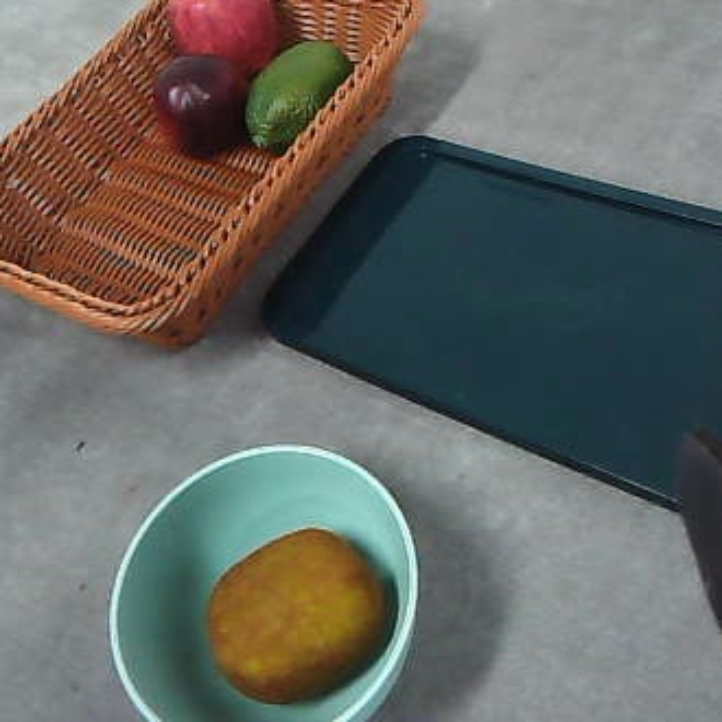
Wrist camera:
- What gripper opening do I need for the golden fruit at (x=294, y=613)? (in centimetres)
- 7.0 centimetres, roughly.
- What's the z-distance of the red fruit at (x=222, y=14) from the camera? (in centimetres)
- About 62.2 centimetres from the camera.
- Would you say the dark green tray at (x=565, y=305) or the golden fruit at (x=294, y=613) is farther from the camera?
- the dark green tray
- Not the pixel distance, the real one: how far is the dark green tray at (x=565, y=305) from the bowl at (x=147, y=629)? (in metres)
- That's roughly 0.248 metres.
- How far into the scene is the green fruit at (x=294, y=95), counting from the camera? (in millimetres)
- About 577 millimetres.
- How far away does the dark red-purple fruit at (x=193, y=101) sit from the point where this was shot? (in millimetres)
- The camera is 590 millimetres from the dark red-purple fruit at (x=193, y=101).
